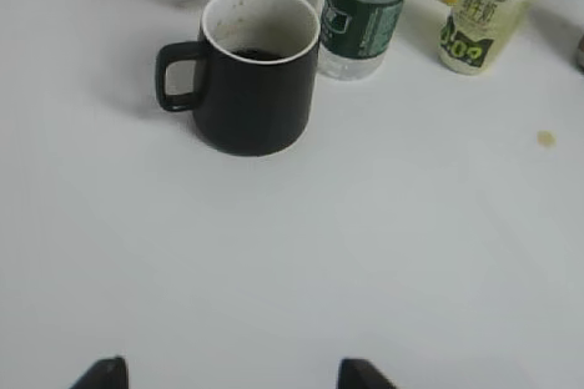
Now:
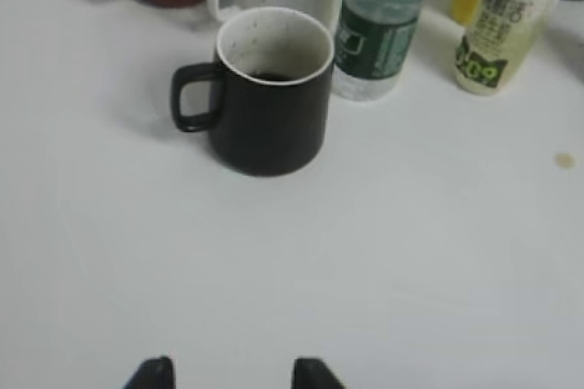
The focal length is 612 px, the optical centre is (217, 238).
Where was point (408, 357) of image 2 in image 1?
[391, 335]
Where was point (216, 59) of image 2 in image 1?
[201, 37]
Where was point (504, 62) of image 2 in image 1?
[490, 42]
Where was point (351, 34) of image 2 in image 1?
[337, 13]
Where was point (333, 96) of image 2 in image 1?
[318, 75]
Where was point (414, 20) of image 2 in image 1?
[401, 0]
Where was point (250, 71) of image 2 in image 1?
[235, 50]
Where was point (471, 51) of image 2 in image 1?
[456, 31]
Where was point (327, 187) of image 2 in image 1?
[312, 167]
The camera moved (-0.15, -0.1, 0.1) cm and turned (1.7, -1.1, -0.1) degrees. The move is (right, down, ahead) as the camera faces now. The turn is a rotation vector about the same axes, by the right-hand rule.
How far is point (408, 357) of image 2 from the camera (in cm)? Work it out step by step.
Same point in image 1: (391, 335)
Lens distortion: small
With the camera's turn undone = (391, 335) rotated by (-1.7, 1.1, 0.1) degrees = (405, 355)
Disparity in x = 405 − 408 = -3 px, too small to triangulate
Estimated depth ≈ 37.2 cm
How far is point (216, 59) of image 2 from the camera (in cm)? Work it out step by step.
Same point in image 1: (201, 37)
Lens distortion: small
With the camera's turn undone = (201, 37) rotated by (-1.7, 1.1, 0.1) degrees = (213, 57)
Disparity in x = 213 − 216 = -3 px, too small to triangulate
Estimated depth ≈ 41.2 cm
